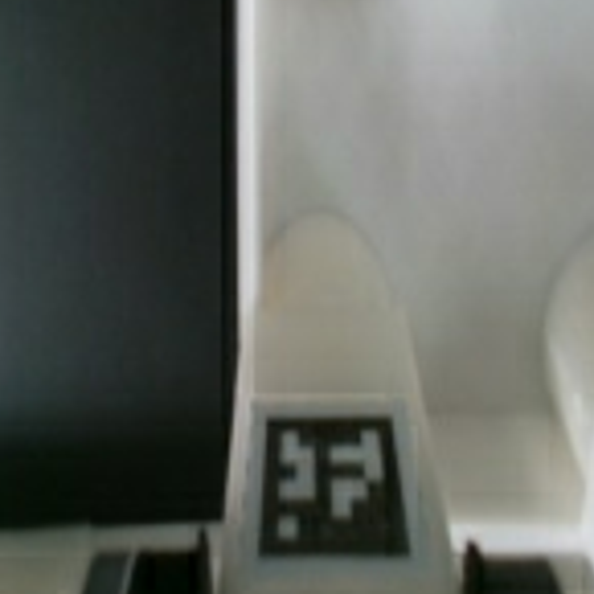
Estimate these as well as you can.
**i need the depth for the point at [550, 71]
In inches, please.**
The depth is 5.6 inches.

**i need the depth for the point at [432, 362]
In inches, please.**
The depth is 6.2 inches.

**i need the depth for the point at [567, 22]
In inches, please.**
The depth is 5.5 inches.

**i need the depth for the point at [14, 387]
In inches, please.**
The depth is 6.3 inches.

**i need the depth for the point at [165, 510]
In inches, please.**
The depth is 6.7 inches.

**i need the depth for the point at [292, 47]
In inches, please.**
The depth is 5.5 inches.

